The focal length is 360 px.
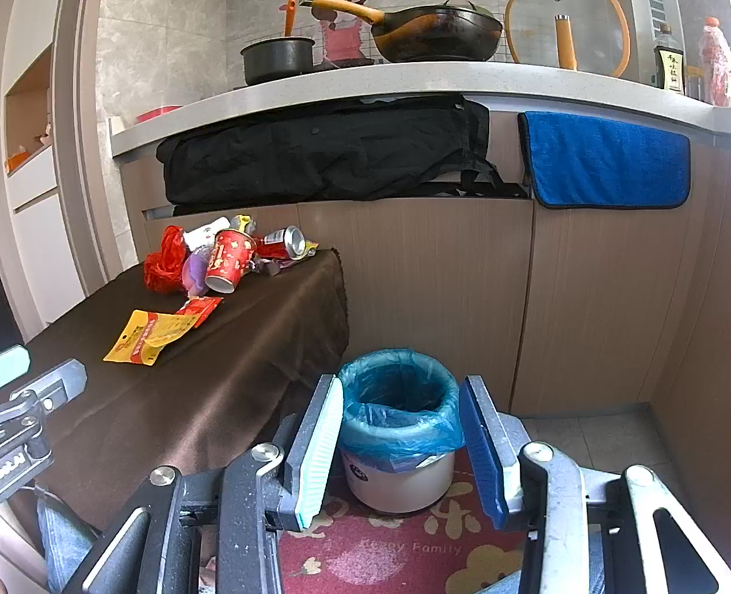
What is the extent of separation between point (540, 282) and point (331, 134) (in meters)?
0.46

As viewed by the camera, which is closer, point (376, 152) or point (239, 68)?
point (376, 152)

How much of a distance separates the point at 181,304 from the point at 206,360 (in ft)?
0.63

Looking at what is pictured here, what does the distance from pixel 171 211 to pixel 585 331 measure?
96.1cm

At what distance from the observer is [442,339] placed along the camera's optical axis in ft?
2.37

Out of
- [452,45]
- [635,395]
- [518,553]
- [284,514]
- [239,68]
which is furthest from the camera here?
[239,68]

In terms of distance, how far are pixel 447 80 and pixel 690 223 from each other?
21.84 inches

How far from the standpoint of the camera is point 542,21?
742 millimetres

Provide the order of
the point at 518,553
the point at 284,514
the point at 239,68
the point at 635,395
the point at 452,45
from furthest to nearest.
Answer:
1. the point at 239,68
2. the point at 635,395
3. the point at 452,45
4. the point at 518,553
5. the point at 284,514

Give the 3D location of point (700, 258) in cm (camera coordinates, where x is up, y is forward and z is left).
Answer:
(7.8, 48.4, -68.4)

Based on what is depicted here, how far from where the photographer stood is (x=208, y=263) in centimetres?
51.0

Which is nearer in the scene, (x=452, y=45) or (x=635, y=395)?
(x=452, y=45)

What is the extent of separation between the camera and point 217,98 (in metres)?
0.56

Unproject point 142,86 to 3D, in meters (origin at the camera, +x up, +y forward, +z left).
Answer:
(0.562, 0.703, 0.628)

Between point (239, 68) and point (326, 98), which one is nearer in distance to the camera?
point (326, 98)

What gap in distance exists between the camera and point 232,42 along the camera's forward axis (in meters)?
1.00

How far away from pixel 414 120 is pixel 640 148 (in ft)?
1.34

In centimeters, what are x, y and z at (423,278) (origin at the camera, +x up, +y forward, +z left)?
(3.5, 66.9, -11.1)

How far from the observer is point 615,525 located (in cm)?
5.5

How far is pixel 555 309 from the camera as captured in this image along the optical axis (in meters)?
0.62

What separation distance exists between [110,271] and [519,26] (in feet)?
4.28

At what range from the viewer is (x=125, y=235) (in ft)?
2.48

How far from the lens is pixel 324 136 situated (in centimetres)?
56.8
